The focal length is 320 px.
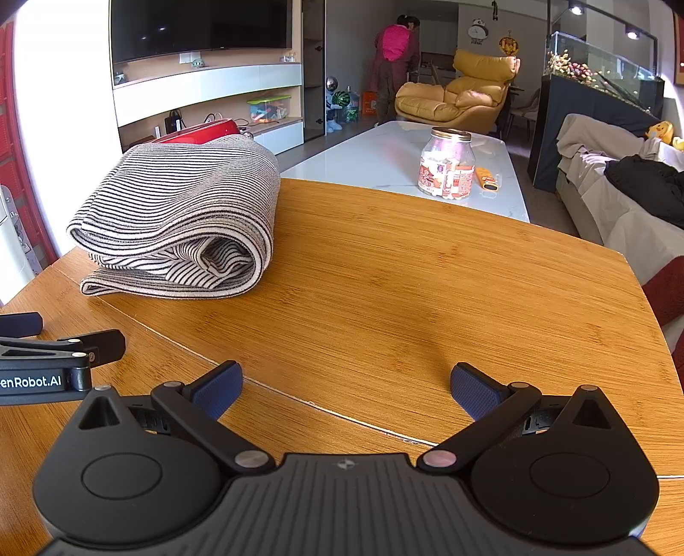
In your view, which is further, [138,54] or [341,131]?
[341,131]

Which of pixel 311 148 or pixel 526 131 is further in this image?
pixel 526 131

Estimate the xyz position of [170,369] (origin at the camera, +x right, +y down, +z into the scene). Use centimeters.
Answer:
(-10.0, 4.6, 15.9)

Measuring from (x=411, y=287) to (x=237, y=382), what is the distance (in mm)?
140

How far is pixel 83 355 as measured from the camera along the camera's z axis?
0.098 meters

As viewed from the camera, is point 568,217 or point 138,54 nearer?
point 138,54

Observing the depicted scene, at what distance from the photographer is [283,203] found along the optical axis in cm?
32.8

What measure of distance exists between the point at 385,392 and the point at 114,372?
0.160 m

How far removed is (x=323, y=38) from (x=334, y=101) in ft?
2.417

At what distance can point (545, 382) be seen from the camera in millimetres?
151

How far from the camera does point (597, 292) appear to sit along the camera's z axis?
0.213 meters

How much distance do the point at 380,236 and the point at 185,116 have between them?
2192mm

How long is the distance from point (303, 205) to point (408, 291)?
165 millimetres

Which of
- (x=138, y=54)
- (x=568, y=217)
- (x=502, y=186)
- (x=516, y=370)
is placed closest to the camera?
(x=516, y=370)

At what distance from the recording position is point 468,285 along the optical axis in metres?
0.220

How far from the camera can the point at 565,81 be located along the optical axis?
1441 mm

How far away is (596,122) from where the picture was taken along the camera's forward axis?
1.403 meters

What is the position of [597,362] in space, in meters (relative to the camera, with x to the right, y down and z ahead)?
(0.165, 0.048, 0.157)

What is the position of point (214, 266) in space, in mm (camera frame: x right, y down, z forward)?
(-82, -15, 187)

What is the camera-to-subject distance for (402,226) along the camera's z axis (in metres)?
0.287

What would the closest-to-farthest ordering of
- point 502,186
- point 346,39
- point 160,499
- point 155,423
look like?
point 160,499 → point 155,423 → point 502,186 → point 346,39

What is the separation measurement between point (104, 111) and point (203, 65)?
0.836 metres

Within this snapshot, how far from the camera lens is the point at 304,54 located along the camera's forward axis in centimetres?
225.2
